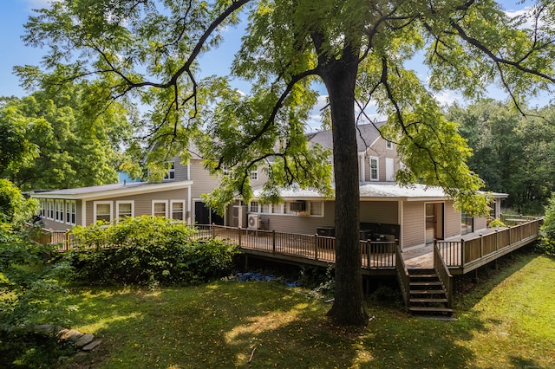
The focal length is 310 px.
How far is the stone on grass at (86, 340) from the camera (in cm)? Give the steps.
Edge pixels: (76, 345), (93, 335)
Physical size ≈ 39.8 cm
Apparent size = √((93 - 76)² + (345 - 335)²) = 20 px
Distance from the camera = focal length × physical size / apparent size = 310 × 39.8 / 20 = 616.9 cm
